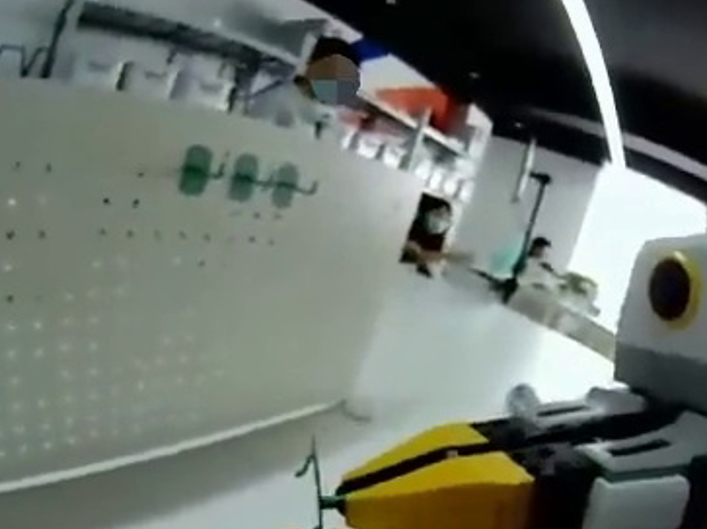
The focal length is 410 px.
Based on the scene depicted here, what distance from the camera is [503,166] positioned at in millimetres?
5283

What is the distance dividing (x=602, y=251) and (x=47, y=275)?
5.619 metres

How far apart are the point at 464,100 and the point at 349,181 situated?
4.869 metres

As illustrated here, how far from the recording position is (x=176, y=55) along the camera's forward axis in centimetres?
239.4

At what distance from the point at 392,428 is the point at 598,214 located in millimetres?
5343

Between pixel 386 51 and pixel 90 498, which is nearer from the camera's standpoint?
pixel 90 498

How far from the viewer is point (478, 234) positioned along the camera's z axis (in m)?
5.317

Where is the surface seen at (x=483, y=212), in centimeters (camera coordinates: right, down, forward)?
(173.0, -72.4, 531.0)

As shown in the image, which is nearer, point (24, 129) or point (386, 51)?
point (24, 129)

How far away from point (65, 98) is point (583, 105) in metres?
5.035

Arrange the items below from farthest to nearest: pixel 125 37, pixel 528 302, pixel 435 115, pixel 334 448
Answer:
pixel 435 115 > pixel 528 302 > pixel 125 37 > pixel 334 448

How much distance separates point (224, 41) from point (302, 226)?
2380 millimetres

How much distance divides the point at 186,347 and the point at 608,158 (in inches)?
234.24

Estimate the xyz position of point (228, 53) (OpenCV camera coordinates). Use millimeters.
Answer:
(-809, -1519, 2549)

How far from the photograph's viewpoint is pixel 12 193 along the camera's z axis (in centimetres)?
21.9

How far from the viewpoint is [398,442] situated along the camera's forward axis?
1.875 ft

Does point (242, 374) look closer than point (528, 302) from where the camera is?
Yes

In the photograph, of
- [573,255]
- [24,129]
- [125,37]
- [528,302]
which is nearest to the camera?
[24,129]

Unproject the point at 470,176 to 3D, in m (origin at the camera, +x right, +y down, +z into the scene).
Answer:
(1.473, -1.147, 5.023)

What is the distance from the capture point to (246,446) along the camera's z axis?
0.462 m

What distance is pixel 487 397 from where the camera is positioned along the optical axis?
827 mm

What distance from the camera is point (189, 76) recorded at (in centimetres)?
201.9

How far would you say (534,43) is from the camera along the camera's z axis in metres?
3.162
